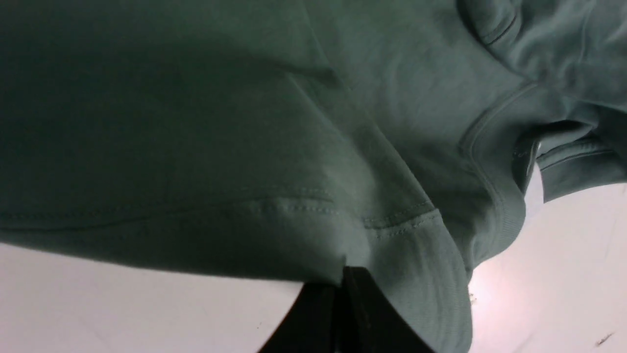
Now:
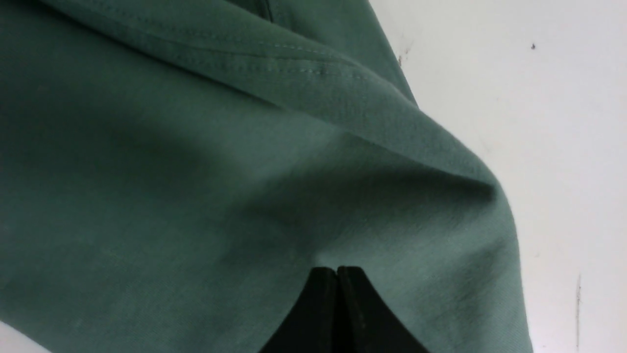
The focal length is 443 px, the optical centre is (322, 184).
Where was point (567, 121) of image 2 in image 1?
out of view
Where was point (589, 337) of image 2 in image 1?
out of view
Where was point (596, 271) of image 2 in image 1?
out of view
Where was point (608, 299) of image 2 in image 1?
out of view
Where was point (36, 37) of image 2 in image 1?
out of view
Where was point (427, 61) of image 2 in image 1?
out of view
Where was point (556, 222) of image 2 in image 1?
out of view
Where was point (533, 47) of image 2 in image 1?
out of view
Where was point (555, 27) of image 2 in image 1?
out of view
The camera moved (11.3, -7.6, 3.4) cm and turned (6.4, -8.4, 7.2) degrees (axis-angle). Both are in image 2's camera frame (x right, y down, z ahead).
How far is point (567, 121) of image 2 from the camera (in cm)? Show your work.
In image 1: out of view, so can't triangulate
Estimated depth ≈ 23.0 cm
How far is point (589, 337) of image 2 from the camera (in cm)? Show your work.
In image 1: out of view, so can't triangulate
Estimated depth ≈ 24.7 cm
